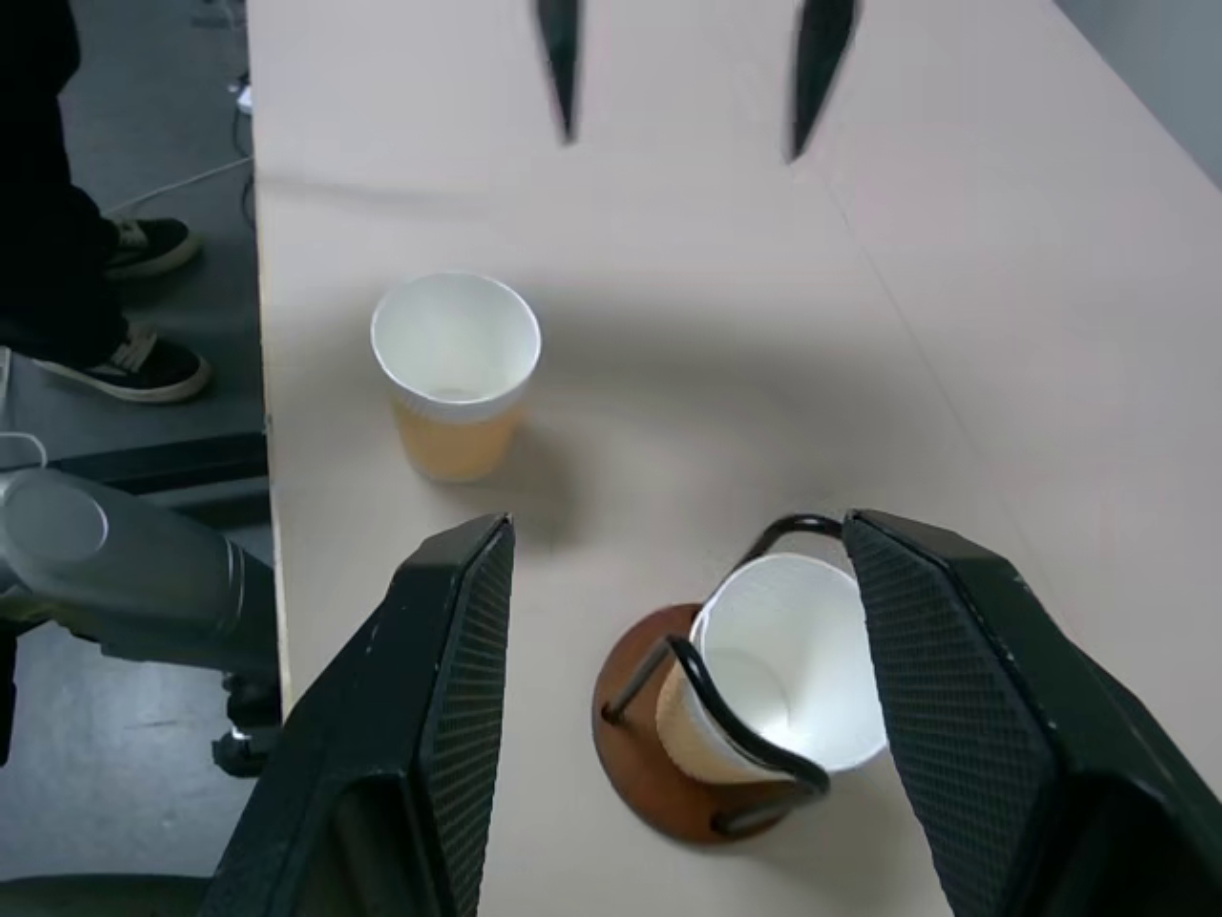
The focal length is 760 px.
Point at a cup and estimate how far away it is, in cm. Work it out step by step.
Position in the image: (455, 339)
Endpoints: (436, 274), (496, 466)
Size in the image = sqrt((496 - 436)**2 + (466 - 274)**2) = 201 px
Physical size ~ 10.0 cm
Distance = focal length * physical size / size in the image = 760 * 10.0 / 201 = 37.8 cm
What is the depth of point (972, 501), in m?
0.434
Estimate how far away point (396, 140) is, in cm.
51.3
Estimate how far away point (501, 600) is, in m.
0.092
